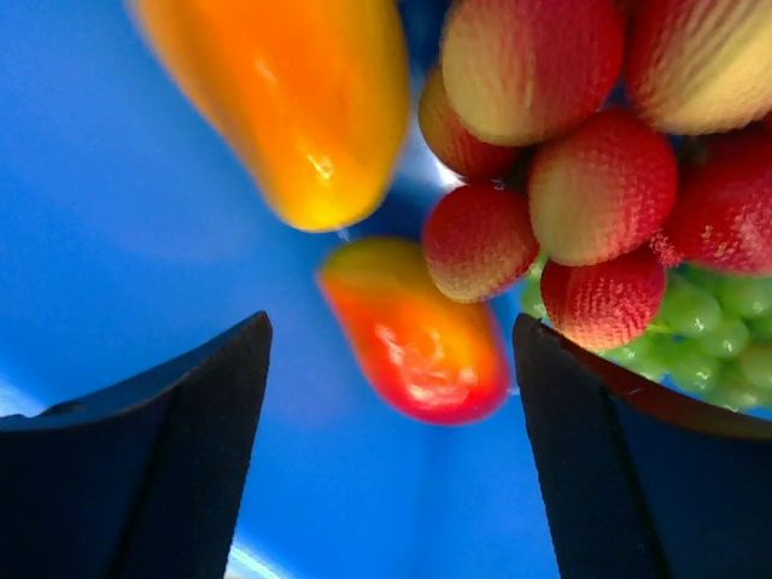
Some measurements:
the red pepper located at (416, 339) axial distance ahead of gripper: 15 millimeters.
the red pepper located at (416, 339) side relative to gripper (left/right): Right.
